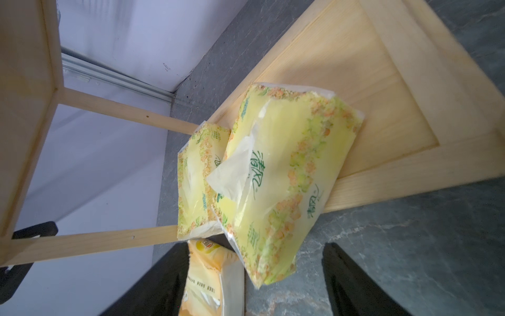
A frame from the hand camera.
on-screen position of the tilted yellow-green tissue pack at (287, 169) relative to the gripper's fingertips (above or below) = Above.
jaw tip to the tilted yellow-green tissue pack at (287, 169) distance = 1.9 inches.
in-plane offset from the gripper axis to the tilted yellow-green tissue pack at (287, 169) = 0.8 inches to the right, 1.2 inches up.
